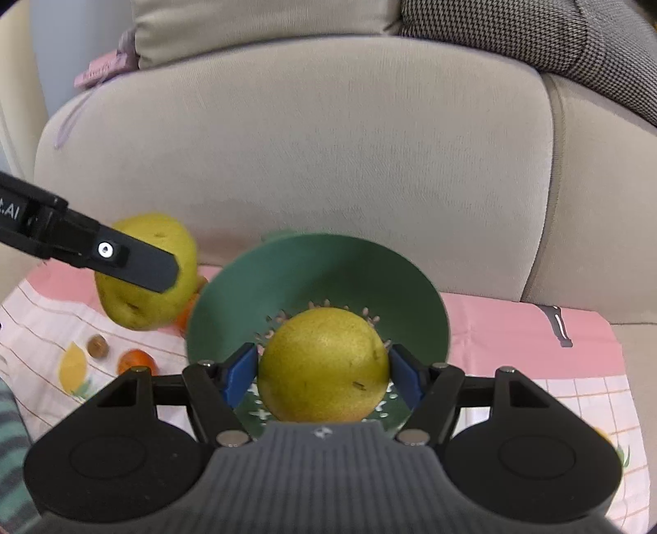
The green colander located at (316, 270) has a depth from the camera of 26.3 cm.
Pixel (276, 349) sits 12.5 cm from the camera.
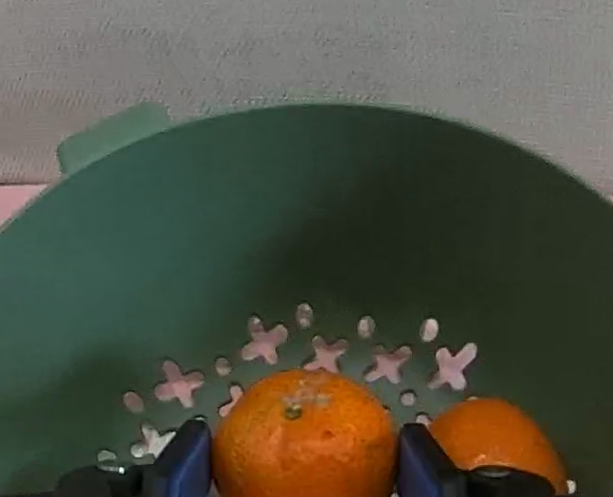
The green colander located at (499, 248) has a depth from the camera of 17.7 cm.
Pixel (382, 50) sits 25.1 cm from the camera.
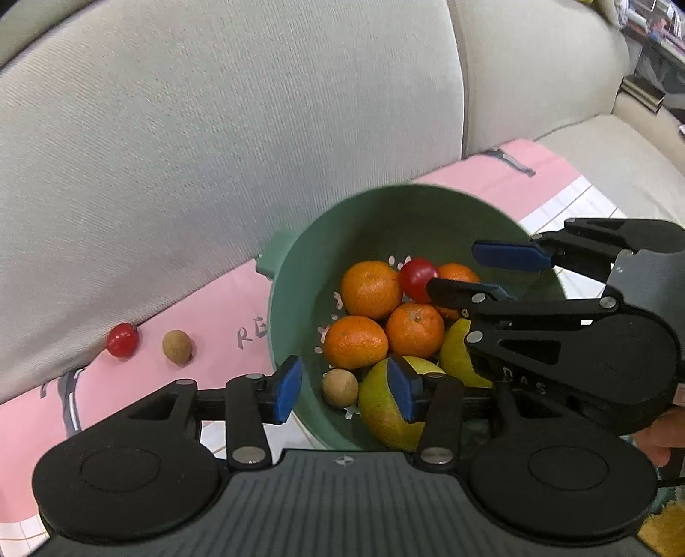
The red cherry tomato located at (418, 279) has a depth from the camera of 21.6 cm.
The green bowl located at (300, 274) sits 20.5 cm from the camera.
